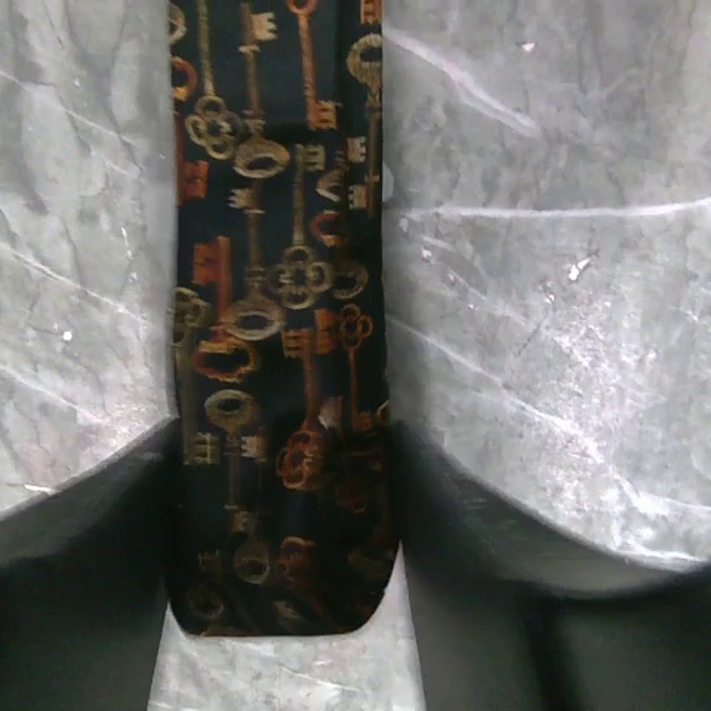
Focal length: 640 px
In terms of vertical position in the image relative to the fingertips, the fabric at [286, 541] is further down.
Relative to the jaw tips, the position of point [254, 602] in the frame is lower.
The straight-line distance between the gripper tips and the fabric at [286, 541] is 3 centimeters.
